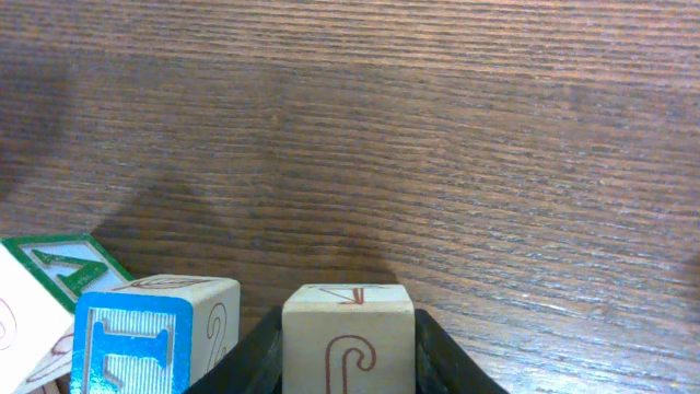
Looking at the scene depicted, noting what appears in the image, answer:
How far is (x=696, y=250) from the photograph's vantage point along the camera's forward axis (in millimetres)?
106

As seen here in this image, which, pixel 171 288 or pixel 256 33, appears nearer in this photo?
pixel 171 288

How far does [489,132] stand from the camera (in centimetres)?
11.3

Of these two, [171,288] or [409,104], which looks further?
[409,104]

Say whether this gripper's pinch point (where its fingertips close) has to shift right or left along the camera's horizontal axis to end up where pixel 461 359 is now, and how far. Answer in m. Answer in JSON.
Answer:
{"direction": "right", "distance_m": 0.021}

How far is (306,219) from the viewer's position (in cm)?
11.5

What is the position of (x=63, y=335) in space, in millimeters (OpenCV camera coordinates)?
(-71, 35, 88)

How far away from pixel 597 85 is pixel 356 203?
3.36 inches

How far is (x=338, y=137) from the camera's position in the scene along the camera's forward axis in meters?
0.117

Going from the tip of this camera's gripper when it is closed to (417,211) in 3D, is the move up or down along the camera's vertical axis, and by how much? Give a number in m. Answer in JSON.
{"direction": "up", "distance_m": 0.030}

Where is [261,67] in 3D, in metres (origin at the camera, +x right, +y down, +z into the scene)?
(-0.029, -0.044, 0.121)

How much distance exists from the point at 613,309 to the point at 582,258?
17 mm

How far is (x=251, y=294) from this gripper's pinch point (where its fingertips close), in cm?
3.7

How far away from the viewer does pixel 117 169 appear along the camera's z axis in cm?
12.1

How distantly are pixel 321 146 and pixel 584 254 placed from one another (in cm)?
8.9

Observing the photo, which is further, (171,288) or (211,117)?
(211,117)

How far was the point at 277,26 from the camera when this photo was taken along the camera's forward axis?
12.1cm

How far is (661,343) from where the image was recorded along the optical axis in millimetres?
104

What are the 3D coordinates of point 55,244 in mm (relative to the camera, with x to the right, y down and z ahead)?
(-84, 14, 101)

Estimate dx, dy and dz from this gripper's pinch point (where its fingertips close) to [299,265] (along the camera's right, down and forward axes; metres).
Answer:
(-0.015, -0.012, 0.019)

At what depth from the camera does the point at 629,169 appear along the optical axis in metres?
0.109

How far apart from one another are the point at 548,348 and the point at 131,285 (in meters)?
0.123

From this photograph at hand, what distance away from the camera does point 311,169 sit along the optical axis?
11.7 centimetres

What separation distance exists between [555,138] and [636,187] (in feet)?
0.093

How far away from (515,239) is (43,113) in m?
0.167
